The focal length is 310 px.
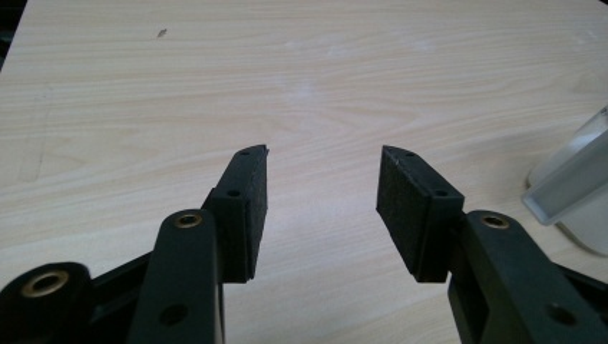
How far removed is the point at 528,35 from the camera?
1.308 feet

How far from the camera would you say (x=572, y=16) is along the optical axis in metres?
0.461

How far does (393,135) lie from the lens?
24.1cm

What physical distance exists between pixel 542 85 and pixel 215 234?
15.13 inches

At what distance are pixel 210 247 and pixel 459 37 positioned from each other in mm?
400

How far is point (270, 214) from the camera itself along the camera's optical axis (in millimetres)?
183

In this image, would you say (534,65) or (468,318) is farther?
(534,65)

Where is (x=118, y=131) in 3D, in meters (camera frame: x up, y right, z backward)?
(0.027, -0.124, -0.206)

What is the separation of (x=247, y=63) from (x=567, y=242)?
270 mm

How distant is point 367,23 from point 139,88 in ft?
0.822

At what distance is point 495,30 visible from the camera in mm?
390

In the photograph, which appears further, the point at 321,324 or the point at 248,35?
the point at 248,35

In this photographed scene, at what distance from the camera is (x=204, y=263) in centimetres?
6.1

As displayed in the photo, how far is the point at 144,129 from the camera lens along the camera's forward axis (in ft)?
0.687

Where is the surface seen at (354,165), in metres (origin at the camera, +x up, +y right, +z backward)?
(0.005, 0.035, -0.217)

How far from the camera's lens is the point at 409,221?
0.089 m
